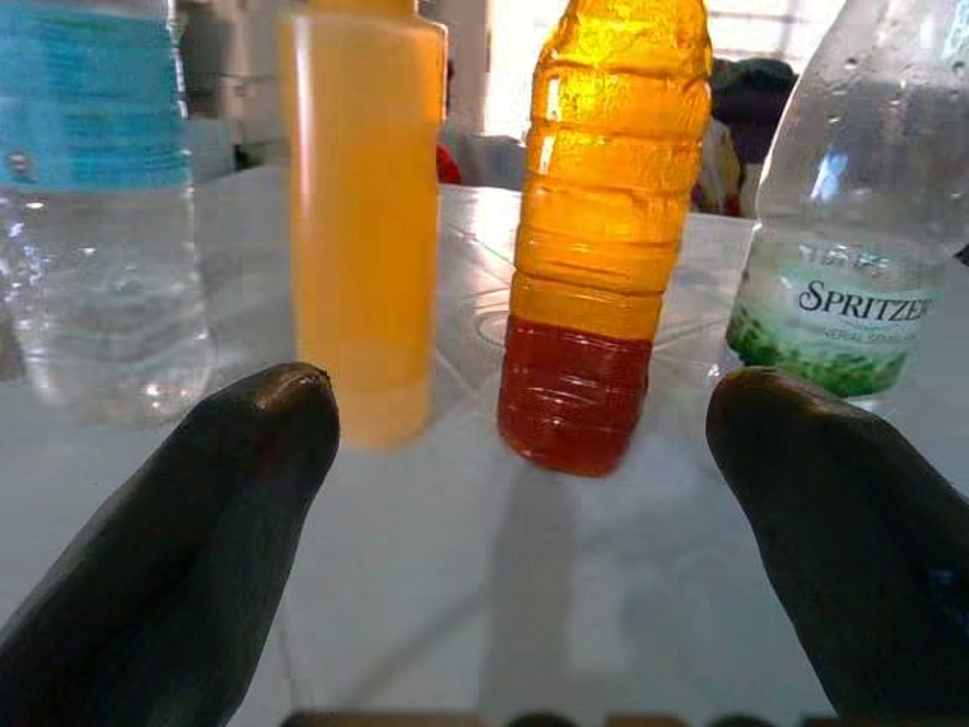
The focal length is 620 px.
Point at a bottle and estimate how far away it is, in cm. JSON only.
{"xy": [621, 97], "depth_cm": 18.4}
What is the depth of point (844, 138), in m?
0.190
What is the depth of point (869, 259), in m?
0.196
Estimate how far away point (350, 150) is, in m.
0.194
